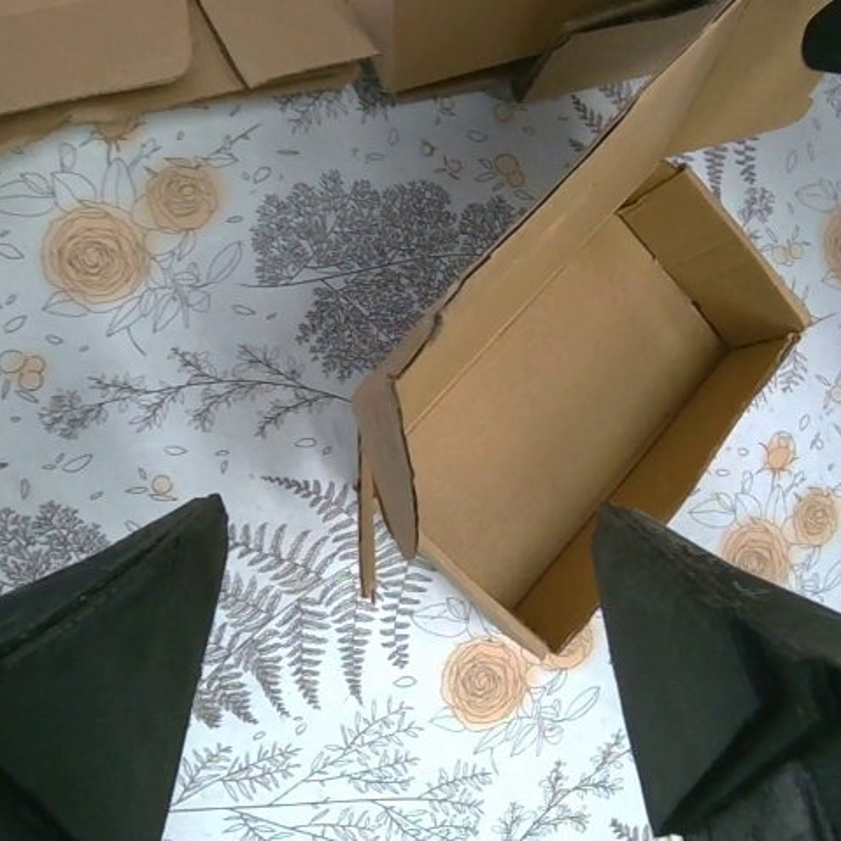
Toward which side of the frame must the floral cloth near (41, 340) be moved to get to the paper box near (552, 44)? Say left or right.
right

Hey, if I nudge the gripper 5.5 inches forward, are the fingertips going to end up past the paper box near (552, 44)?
no

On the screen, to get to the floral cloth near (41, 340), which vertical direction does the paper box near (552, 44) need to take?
down

